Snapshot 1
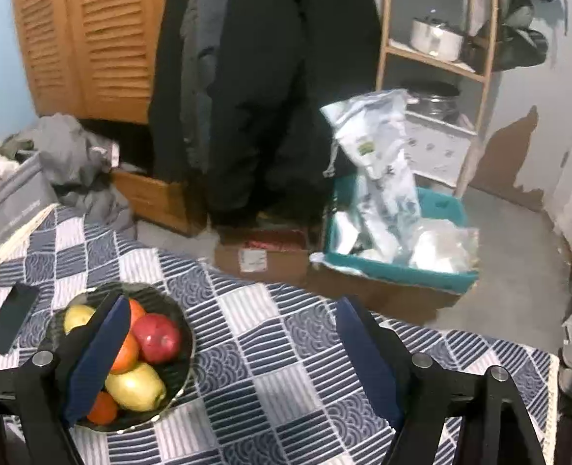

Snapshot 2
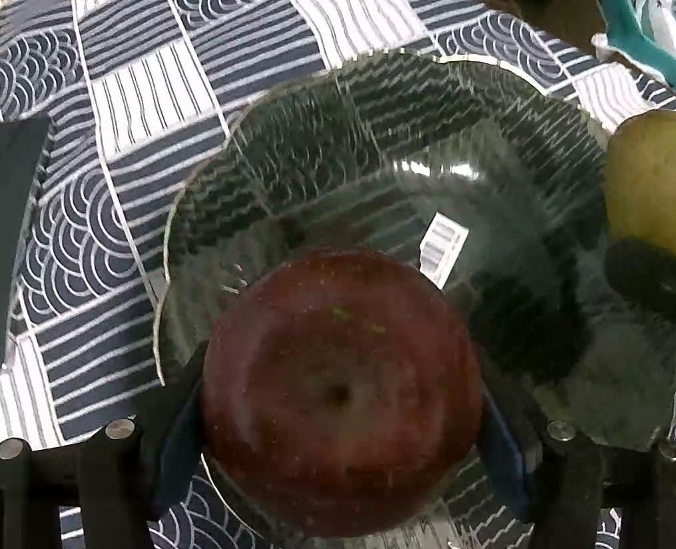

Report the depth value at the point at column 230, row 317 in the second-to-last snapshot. 0.433m
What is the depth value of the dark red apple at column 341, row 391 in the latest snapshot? 0.078m
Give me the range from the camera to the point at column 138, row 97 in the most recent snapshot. 0.209m
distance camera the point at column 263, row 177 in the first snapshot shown 0.744m
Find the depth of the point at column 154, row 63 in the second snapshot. 0.215m
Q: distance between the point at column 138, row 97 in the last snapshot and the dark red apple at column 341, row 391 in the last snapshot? 0.221m
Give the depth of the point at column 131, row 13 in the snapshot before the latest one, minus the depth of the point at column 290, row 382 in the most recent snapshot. 0.461m
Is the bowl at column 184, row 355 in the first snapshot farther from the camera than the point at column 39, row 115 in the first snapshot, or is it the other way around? The point at column 39, row 115 in the first snapshot
